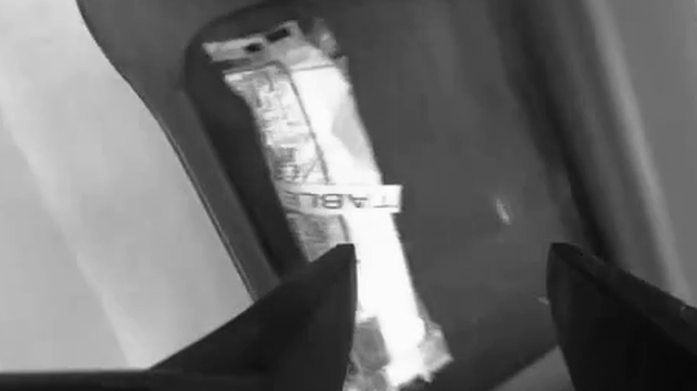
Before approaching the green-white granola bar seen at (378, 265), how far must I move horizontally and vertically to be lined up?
1.9 cm to the left; 2.5 cm down.
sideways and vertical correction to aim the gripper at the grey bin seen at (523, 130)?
3.9 cm to the right; 0.0 cm up.
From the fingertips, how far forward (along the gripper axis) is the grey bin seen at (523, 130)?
Approximately 10.8 cm.
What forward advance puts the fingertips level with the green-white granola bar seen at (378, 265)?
Approximately 4.2 cm.
